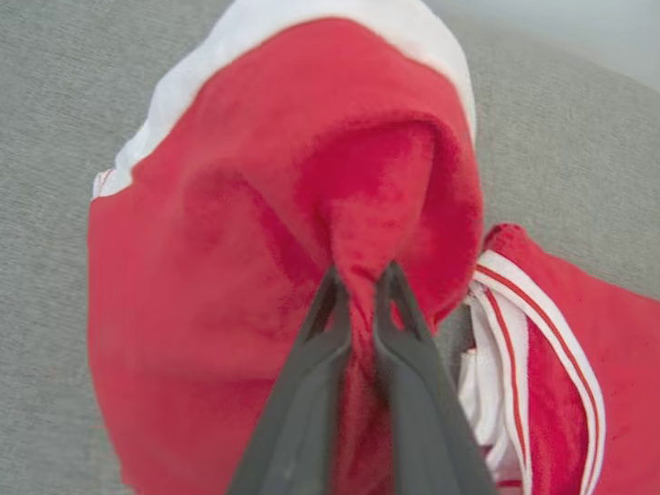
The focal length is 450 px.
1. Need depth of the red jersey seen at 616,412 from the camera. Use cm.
Around 20.2 centimetres.
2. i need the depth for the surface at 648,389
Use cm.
It's about 20.8 centimetres away.
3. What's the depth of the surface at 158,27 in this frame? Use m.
Estimated at 0.267 metres.
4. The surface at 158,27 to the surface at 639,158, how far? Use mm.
roughly 337 millimetres
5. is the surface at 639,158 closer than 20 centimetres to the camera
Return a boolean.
false
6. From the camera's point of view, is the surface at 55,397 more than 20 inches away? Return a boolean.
false
